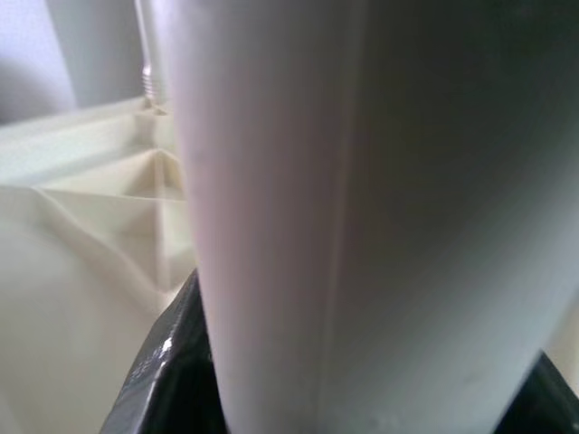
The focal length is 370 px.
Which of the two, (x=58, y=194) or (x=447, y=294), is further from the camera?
(x=58, y=194)

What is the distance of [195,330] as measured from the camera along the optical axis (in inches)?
2.44

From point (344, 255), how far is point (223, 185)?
2.0 centimetres

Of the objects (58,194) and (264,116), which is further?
(58,194)

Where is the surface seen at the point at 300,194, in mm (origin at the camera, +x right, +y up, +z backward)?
(1, 2, -48)

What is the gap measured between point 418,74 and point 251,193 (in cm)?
2.6

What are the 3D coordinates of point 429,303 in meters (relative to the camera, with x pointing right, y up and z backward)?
(0.020, -0.013, -0.052)

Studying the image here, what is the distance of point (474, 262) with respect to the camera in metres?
0.05

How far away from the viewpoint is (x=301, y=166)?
47 millimetres

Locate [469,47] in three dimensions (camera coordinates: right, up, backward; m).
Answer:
(0.020, 0.018, -0.040)

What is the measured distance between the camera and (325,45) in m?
0.04

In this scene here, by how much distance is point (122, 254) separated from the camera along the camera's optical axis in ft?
0.83

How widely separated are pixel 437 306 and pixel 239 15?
0.05 meters

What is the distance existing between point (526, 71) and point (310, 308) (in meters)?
0.04

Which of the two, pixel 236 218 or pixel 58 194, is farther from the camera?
pixel 58 194

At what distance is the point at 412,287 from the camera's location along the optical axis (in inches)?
2.01

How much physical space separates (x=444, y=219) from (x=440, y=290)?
1.1cm

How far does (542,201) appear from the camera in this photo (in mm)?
49

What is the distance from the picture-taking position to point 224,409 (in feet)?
0.21

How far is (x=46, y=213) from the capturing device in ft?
1.00
